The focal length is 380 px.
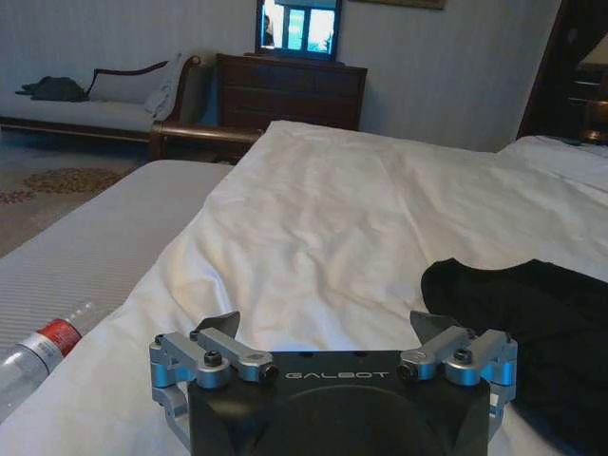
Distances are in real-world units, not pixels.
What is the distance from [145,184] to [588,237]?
123.9 centimetres

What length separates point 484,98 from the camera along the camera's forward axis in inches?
131.02

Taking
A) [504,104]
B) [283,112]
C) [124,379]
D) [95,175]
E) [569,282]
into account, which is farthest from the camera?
[504,104]

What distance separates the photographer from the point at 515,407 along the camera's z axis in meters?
0.33

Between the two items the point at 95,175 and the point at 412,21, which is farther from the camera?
the point at 412,21

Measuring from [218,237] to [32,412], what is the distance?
0.34 meters

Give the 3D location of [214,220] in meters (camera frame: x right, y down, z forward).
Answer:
(-0.156, -0.021, 0.644)

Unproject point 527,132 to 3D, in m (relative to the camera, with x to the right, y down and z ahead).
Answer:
(1.967, -0.892, 3.289)

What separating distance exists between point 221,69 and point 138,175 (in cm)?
180.5

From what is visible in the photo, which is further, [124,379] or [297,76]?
[297,76]

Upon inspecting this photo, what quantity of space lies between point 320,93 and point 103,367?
284.5 cm

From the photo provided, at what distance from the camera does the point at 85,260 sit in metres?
0.81

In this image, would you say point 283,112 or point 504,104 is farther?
point 504,104

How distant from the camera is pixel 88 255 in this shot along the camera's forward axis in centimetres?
83.1

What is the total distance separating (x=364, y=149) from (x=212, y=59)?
2043mm

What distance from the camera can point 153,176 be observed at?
1356 mm

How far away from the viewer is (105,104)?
303.5 cm

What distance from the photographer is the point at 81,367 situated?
316 mm

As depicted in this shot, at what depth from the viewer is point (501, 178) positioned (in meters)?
1.13

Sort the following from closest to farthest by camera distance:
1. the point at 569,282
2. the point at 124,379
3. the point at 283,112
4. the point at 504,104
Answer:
the point at 124,379, the point at 569,282, the point at 283,112, the point at 504,104

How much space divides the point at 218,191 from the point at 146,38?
3000 mm

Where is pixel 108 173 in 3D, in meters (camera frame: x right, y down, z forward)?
(-1.417, -0.433, 2.696)

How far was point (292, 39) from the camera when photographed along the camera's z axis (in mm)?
3142
